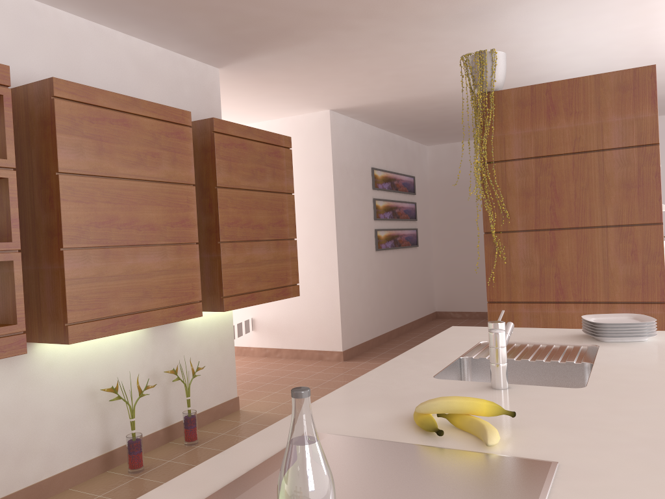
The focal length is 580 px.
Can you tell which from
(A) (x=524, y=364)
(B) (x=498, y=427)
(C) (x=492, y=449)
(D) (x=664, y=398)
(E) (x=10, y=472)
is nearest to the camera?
(C) (x=492, y=449)

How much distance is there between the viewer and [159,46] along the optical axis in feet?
12.0

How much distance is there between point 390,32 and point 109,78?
1.72 metres

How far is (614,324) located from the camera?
1.99m

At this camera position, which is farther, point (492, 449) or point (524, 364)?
point (524, 364)

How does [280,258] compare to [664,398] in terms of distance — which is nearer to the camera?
[664,398]

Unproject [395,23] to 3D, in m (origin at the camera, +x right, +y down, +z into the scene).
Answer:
(0.38, -1.37, 3.49)

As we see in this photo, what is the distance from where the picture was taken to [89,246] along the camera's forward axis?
2.70m

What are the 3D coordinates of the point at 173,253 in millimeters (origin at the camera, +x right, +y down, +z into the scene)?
(-882, 20, 3187)

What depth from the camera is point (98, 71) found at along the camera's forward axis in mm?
3244

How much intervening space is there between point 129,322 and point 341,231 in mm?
3163

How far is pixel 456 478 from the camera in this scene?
940mm

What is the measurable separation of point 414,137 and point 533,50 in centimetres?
340

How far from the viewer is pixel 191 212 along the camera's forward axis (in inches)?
131

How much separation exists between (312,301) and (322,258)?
449mm

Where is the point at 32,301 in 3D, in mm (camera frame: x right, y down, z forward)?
(-1403, 242, 2696)

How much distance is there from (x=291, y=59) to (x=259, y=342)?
10.5ft

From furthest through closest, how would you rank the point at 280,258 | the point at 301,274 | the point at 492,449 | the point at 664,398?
the point at 301,274 → the point at 280,258 → the point at 664,398 → the point at 492,449

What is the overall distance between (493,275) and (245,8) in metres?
2.03

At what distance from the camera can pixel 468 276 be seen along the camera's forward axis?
8.13 metres

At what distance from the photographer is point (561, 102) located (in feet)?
10.2

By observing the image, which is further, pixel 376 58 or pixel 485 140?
pixel 376 58

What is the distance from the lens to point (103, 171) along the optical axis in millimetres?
2793
